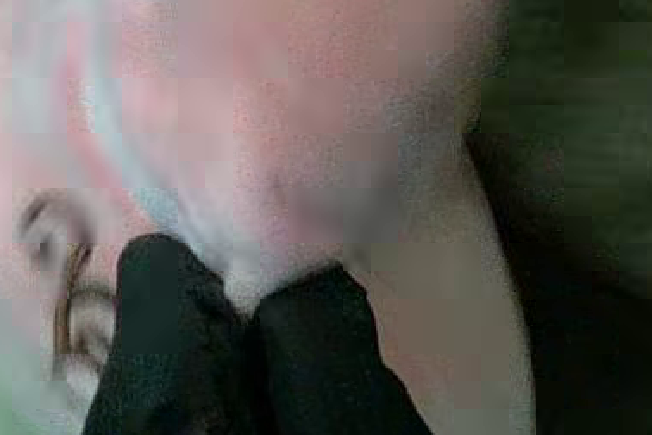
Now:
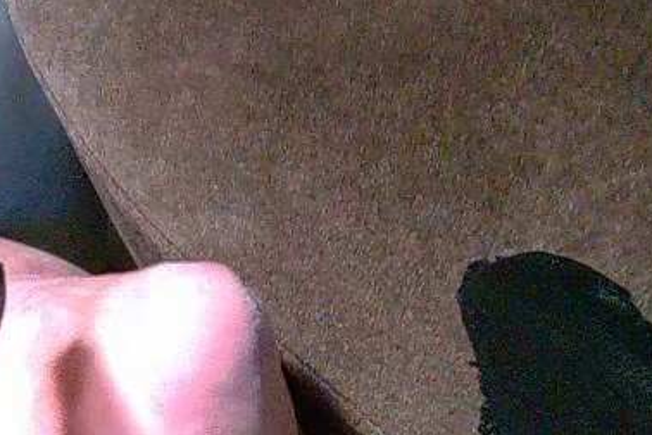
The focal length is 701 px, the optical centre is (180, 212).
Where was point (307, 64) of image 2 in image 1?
out of view
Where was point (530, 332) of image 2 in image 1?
on the gripper
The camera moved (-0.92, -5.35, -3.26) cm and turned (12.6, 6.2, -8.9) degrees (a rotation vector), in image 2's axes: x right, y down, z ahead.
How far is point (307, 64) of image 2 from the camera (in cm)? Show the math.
Same point in image 1: out of view, so can't triangulate
Depth by eye ≈ 14.9 cm
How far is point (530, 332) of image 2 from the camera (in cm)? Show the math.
Same point in image 1: it moves with the camera, so can't triangulate
Depth by eye ≈ 8.2 cm
